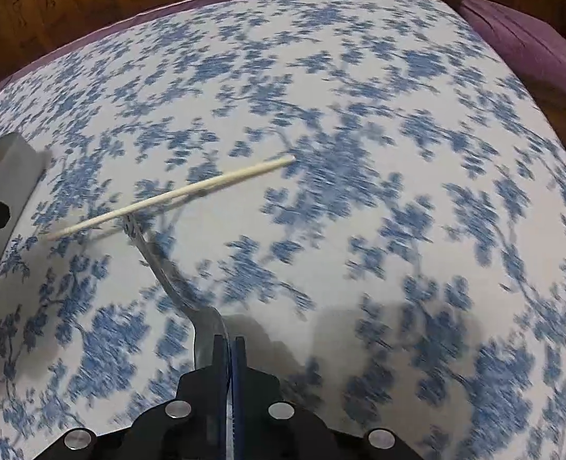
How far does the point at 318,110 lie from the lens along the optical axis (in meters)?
0.255

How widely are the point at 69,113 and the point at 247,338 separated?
15.37 inches

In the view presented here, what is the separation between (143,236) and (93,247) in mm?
45

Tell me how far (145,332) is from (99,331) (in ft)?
0.116

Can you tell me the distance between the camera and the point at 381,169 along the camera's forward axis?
21.3 centimetres

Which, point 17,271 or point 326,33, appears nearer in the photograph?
point 17,271

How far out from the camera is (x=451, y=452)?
116mm

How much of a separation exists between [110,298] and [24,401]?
4.24 inches

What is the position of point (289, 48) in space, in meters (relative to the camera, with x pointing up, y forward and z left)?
(0.210, 0.328, -0.016)

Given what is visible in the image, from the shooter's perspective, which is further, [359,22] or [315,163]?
[359,22]

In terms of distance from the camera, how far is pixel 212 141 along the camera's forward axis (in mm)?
250

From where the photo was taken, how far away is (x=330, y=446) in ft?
0.205

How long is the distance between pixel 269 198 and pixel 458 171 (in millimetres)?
140

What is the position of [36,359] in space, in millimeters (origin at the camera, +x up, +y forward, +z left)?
(-89, 163, 172)

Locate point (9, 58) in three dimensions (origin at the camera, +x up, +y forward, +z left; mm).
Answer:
(1000, 1054, 1372)

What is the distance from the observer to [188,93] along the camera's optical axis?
0.301 metres

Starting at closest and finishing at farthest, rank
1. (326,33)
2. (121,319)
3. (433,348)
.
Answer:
(433,348) < (121,319) < (326,33)

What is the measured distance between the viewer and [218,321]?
0.522ft

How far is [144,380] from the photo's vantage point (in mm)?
153

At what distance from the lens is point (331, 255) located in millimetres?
183

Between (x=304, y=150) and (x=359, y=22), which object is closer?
(x=304, y=150)

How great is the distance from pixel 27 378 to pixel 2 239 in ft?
0.507

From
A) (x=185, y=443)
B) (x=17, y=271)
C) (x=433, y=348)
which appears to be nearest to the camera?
(x=185, y=443)
